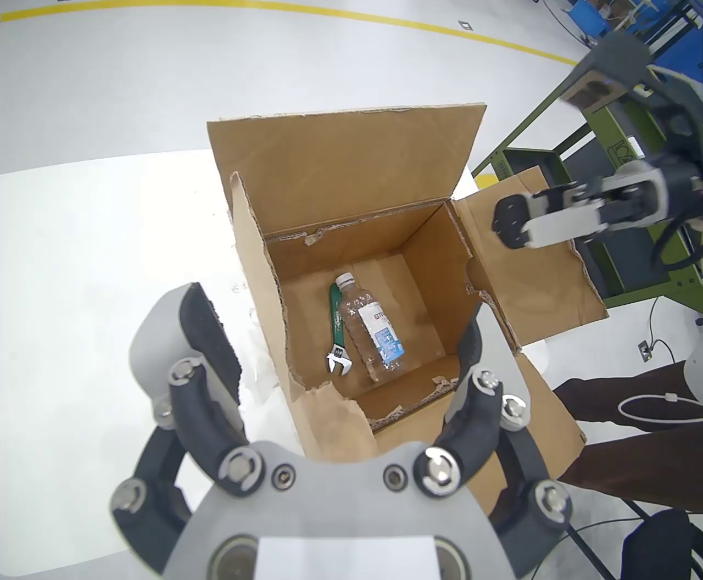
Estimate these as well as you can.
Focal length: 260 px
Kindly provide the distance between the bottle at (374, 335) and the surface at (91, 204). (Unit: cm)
Around 50.0 centimeters.

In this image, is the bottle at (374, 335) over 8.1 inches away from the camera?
yes

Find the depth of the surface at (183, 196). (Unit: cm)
I'd estimate 44.5 centimeters.

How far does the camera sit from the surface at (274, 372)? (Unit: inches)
The surface at (274, 372) sits about 16.0 inches away.

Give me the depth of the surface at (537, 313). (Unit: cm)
The depth is 34.9 centimeters.

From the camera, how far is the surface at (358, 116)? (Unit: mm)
Maybe 230 millimeters.

